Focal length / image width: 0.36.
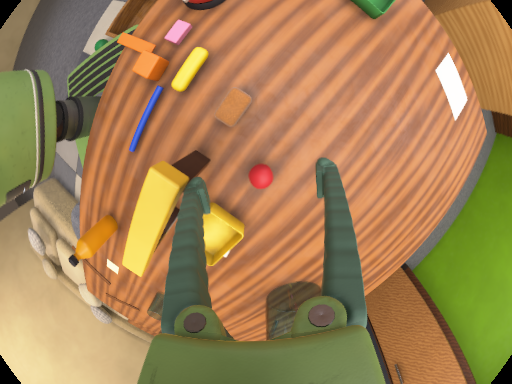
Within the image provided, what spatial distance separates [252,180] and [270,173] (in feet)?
0.120

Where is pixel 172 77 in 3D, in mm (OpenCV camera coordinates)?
(-172, -236, 298)

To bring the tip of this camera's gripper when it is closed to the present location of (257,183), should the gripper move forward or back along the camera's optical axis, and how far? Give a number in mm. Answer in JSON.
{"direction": "forward", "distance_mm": 108}

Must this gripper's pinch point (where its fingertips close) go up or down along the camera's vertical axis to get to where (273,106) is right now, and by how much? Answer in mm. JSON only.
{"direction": "up", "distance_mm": 152}

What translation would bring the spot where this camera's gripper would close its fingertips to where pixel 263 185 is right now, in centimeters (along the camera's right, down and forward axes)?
(0.8, 0.2, 10.8)

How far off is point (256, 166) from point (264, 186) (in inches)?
1.64

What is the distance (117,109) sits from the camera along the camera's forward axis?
0.316 metres

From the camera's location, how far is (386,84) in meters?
0.290

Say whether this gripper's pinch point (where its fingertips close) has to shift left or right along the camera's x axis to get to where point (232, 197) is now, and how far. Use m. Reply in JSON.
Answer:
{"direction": "left", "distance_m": 0.059}

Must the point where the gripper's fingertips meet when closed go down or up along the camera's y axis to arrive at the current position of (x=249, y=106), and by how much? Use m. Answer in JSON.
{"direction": "up", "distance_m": 0.151}

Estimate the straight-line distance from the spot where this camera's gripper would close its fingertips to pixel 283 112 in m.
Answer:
0.178

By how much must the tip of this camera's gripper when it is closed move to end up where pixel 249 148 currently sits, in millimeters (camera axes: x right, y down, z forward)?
(-19, -74, 127)

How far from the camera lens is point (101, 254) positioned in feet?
1.672

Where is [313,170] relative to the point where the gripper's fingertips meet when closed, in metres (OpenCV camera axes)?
(0.117, -0.032, 0.144)

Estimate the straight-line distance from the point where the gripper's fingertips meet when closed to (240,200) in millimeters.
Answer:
181

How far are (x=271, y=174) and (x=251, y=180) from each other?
0.131ft

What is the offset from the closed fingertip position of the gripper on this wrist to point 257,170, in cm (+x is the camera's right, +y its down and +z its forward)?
(-0.3, -2.6, 10.6)

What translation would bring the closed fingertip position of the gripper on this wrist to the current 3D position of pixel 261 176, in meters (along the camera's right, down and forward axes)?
(0.004, -0.015, 0.101)

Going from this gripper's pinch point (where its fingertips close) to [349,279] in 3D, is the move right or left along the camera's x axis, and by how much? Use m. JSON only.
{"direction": "right", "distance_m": 0.033}

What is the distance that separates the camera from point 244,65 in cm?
29.3
